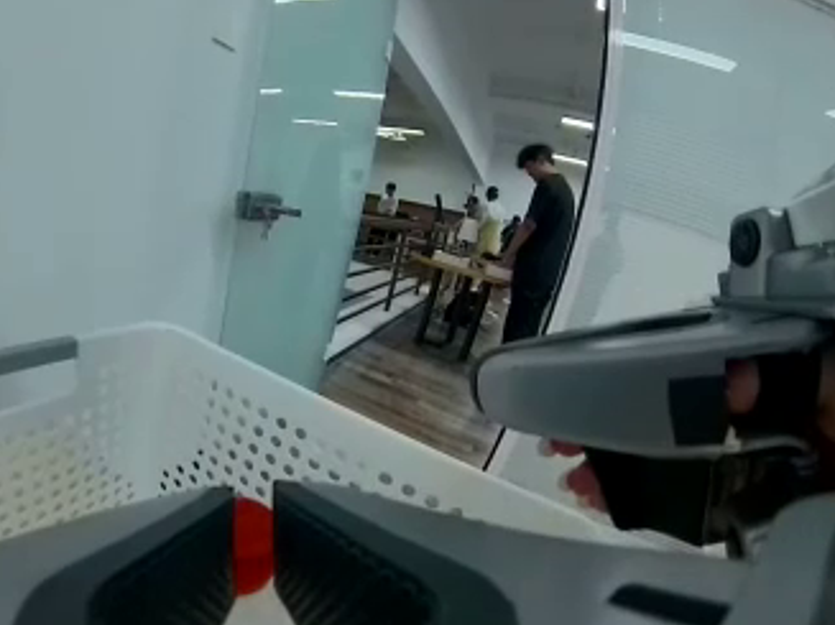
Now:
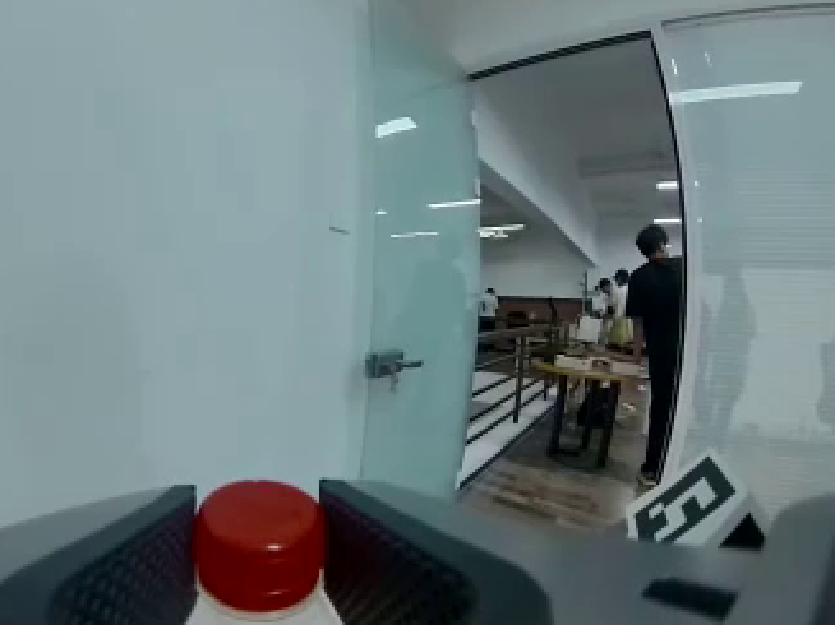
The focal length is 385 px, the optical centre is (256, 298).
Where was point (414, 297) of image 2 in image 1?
[301, 145]
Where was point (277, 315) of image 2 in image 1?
[132, 128]
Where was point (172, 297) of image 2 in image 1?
out of view
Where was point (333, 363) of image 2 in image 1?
[199, 200]
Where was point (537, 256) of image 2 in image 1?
[431, 163]
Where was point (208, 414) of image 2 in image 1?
[33, 240]
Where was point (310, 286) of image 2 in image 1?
[178, 103]
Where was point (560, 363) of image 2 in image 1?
[437, 257]
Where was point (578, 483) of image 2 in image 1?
[441, 372]
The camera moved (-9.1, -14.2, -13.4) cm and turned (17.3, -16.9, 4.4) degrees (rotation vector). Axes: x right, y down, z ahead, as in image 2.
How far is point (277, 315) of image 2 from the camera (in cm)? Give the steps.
Match in image 1: (132, 128)
Lens distortion: too large to triangulate
Estimated depth ~ 100.6 cm
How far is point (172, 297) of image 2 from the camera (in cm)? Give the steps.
Match in image 1: out of view, so can't triangulate
Estimated depth ~ 82.2 cm
